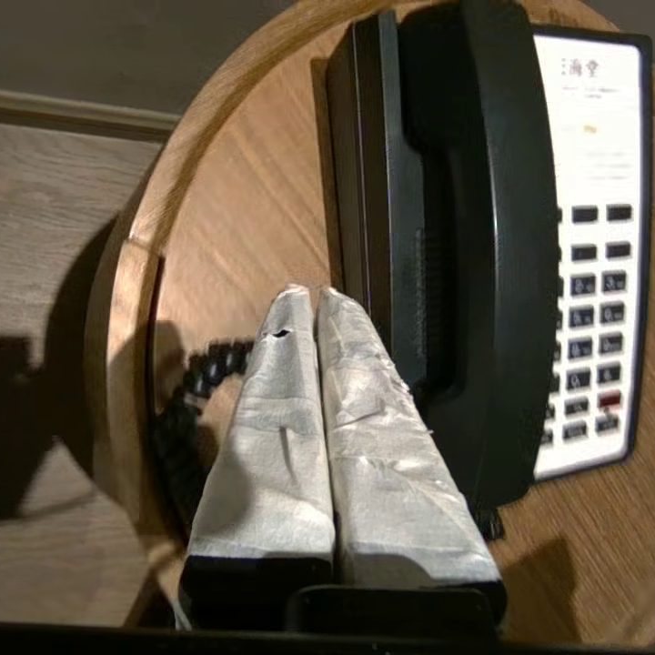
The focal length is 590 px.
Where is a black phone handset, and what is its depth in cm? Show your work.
Position in the image: (471, 80)
Edges: (419, 257), (557, 250)
Span in pixels = √((557 - 419)² + (257 - 250)²) = 138 px
Physical span ≈ 5.0 cm
Distance = focal length · physical span / span in pixels = 590 · 5.0 / 138 = 21.4 cm
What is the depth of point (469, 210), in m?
0.217
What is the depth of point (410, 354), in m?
0.246
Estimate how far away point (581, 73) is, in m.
0.258
